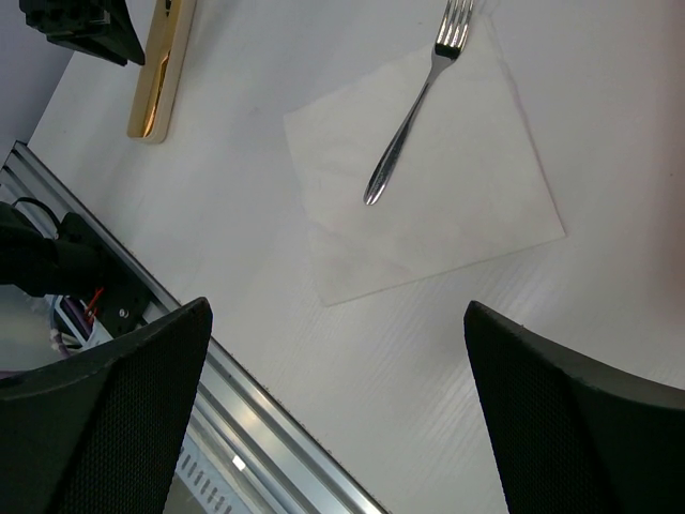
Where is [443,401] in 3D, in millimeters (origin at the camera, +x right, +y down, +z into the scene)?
(75, 109, 315)

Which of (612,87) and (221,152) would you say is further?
(221,152)

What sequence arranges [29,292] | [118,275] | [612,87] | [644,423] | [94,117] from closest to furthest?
[644,423], [612,87], [29,292], [118,275], [94,117]

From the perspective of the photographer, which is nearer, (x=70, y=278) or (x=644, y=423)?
(x=644, y=423)

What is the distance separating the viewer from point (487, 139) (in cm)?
32.7

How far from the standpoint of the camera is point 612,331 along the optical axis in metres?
0.274

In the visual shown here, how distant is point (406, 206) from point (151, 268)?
0.993 ft

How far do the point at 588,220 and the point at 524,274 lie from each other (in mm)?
56

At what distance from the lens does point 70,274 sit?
0.450 m

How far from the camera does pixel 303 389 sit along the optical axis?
36.8 centimetres

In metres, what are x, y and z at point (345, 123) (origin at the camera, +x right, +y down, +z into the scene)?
(0.001, -0.123, 0.386)

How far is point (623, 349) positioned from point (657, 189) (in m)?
0.108

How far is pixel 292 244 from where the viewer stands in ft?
1.293

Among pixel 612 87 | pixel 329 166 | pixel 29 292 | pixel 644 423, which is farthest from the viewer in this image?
pixel 29 292

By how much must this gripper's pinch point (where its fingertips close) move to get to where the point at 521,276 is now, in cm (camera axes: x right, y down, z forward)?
(13.2, -0.3, 15.4)

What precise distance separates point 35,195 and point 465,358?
63.0cm

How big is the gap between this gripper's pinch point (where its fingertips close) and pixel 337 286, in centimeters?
21.8

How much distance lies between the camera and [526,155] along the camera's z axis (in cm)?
31.3

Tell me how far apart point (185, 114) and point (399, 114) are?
0.266 meters

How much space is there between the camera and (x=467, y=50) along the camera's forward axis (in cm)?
34.5

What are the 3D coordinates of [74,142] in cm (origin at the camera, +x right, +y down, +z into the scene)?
(-37.6, -15.8, 57.9)

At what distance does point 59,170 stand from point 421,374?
57.0cm

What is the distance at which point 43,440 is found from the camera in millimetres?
66

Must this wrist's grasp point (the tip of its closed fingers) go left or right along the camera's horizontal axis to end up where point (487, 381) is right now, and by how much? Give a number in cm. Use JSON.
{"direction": "right", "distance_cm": 4.6}

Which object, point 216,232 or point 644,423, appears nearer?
point 644,423

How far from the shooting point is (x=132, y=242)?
19.49 inches

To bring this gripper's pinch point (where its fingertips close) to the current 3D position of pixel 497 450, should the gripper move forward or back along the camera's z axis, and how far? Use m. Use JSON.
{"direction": "back", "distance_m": 0.032}
